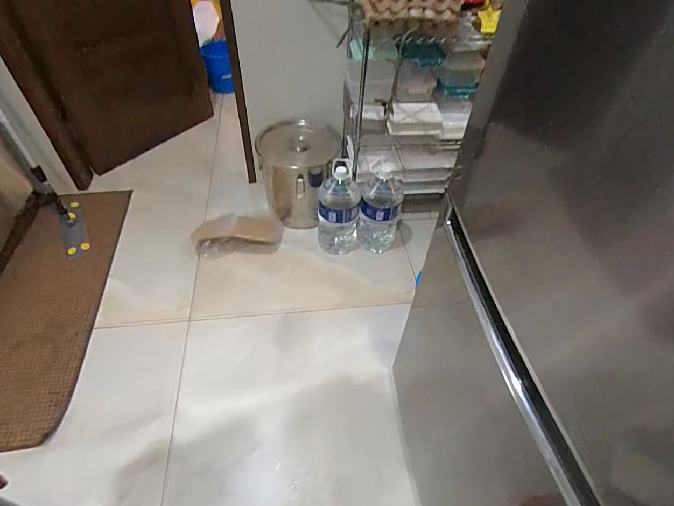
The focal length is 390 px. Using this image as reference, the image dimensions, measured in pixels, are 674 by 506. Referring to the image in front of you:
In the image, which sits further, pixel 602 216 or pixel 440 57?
pixel 440 57

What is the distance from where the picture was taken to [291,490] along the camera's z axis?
1.10 m

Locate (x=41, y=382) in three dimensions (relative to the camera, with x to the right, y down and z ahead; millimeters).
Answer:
(-1005, 441, 1333)

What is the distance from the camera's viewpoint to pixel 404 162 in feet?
5.42

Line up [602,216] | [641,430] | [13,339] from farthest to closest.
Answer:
[13,339] → [602,216] → [641,430]

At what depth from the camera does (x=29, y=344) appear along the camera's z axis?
4.612 feet

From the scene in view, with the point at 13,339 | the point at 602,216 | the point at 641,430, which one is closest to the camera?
the point at 641,430

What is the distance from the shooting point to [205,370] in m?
1.36

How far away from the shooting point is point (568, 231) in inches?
50.50

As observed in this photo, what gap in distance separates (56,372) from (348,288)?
3.535ft

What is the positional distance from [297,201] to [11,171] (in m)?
1.26

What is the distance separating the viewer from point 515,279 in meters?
1.38

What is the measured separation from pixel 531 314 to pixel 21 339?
1.82 metres

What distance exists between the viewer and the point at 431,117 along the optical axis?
1.50 m

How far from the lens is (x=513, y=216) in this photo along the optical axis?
129.1cm

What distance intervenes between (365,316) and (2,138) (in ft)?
5.49

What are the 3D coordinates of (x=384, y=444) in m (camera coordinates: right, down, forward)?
(0.141, 0.568, 1.162)

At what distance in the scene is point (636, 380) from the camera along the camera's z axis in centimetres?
88.3

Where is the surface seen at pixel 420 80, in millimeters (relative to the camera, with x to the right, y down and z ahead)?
(320, -659, 1495)

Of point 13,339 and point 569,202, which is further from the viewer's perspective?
point 13,339

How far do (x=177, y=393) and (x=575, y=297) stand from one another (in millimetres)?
1375

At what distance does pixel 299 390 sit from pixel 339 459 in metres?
0.24

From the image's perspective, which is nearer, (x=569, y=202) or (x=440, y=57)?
(x=569, y=202)
